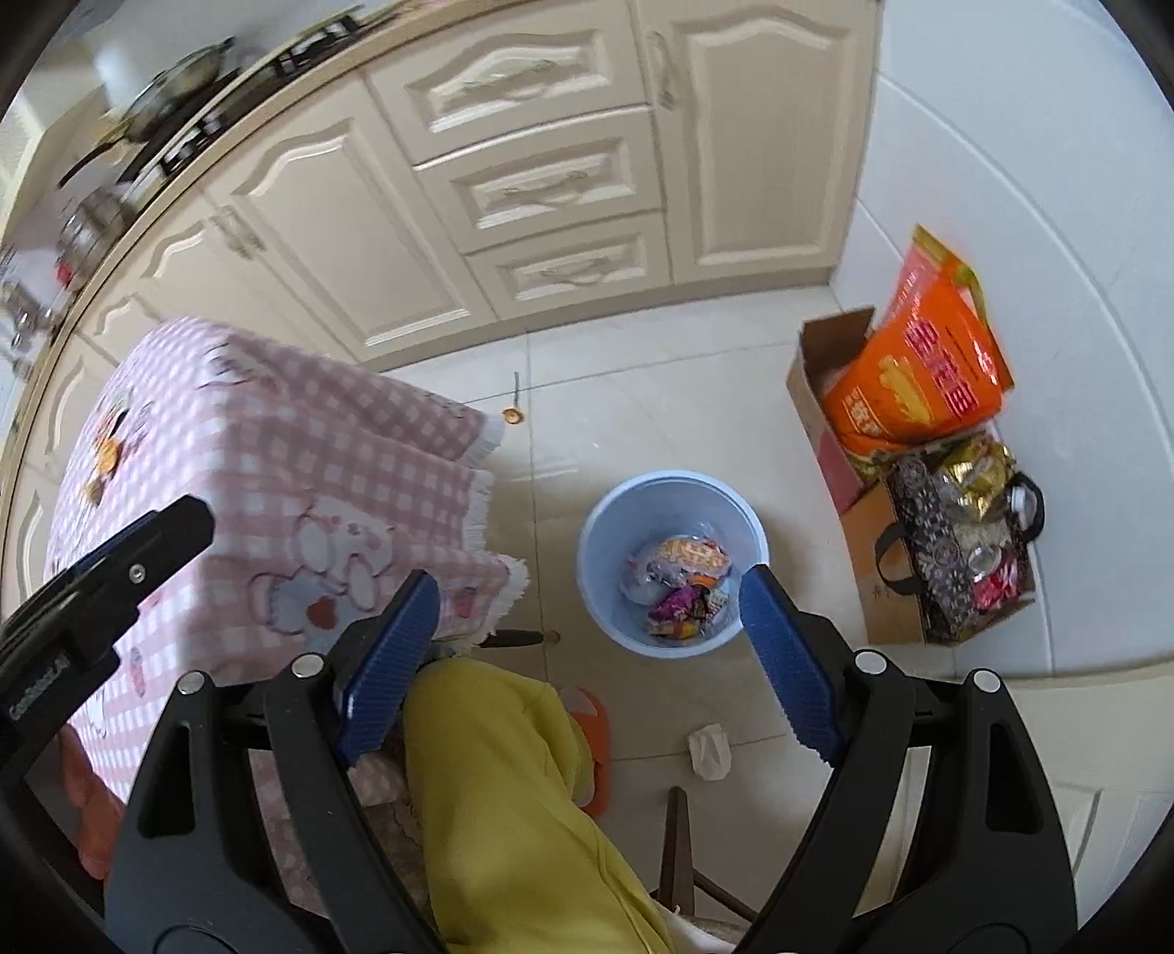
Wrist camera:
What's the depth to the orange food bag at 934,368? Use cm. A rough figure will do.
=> 53 cm
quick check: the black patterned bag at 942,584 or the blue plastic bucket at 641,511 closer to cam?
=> the black patterned bag
